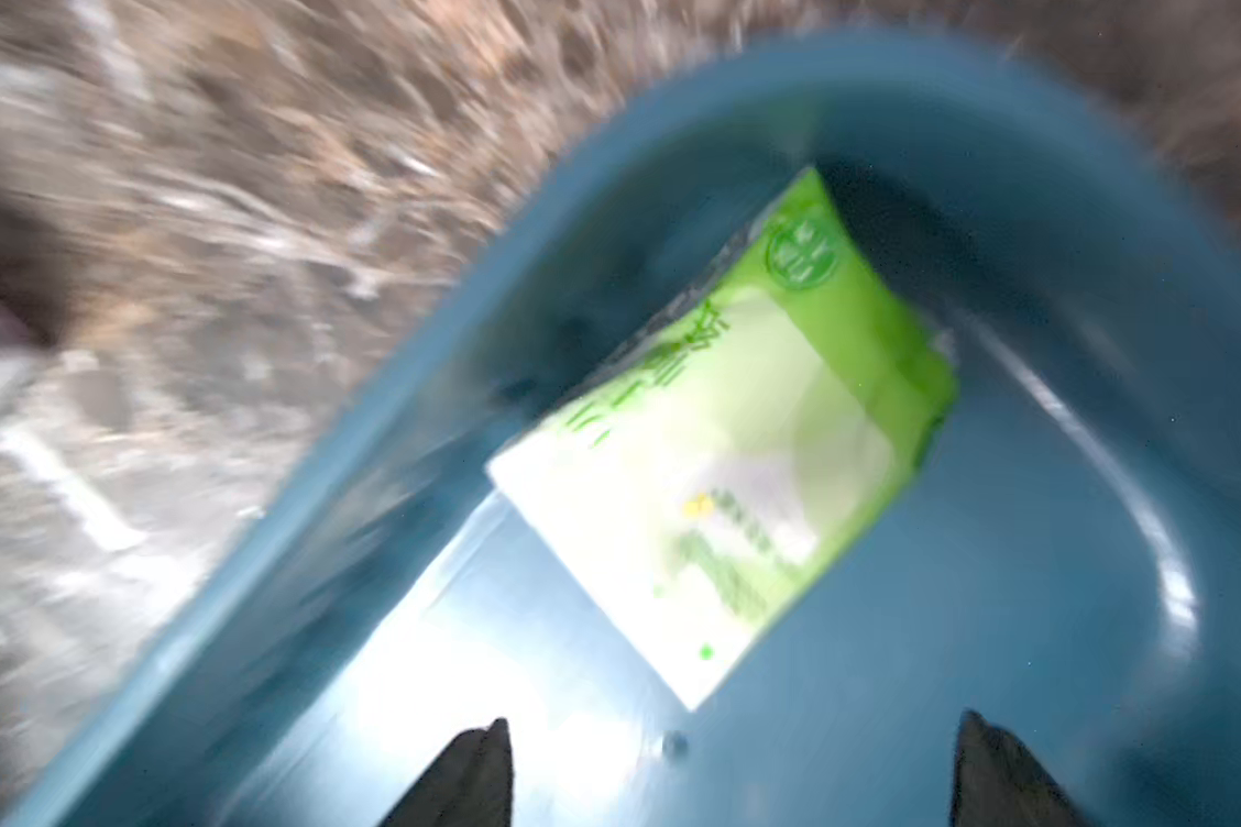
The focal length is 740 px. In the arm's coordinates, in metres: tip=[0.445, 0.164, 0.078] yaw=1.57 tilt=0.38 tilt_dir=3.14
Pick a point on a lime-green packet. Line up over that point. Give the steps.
Lime-green packet: pixel (700, 484)
Going straight down, the gripper lands at: (727, 640)
Gap right in the image ≈ -0.005 m
Gap up in the image ≈ 0.025 m
Image right, in the arm's axes = (cos(yaw), sin(yaw)) = (cos(1.57), sin(1.57)) = (0.001, 1.000)
Image up, in the arm's axes = (-sin(yaw), cos(yaw)) = (-1.000, 0.001)
Move = gap right × image right + gap up × image up = -0.005 × (0.001, 1.000) + 0.025 × (-1.000, 0.001) = (-0.025, -0.005) m
Goal = tip + move = (0.445, 0.164) + (-0.025, -0.005) = (0.420, 0.159) m
Length of the move = √((-0.025)² + (-0.005)²) = 0.025 m
Lined up before the move (within 0.02 m)? 0.025 ≥ 0.02, so no
